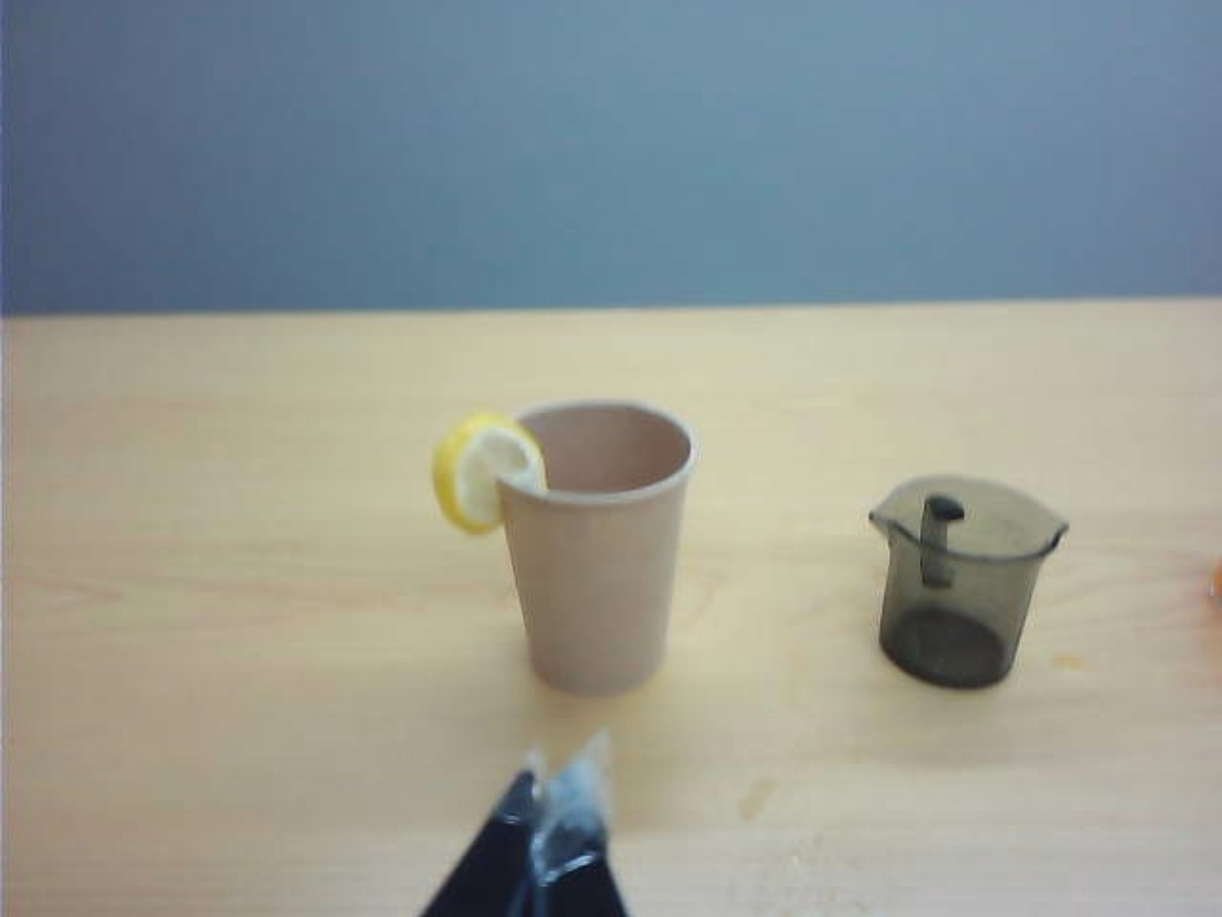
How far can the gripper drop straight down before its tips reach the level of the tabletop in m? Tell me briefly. The drop is 0.153 m.
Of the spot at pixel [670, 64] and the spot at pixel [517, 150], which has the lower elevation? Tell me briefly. The spot at pixel [517, 150] is lower.
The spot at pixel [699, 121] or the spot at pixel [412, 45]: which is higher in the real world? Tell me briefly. It's the spot at pixel [412, 45].
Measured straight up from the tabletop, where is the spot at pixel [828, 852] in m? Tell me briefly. It's 0.000 m up.
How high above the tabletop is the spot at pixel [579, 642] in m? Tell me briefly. It's 0.028 m up.
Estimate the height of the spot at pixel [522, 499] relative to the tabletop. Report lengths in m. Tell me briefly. It's 0.089 m up.
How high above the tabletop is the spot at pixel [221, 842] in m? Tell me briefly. It's 0.000 m up.
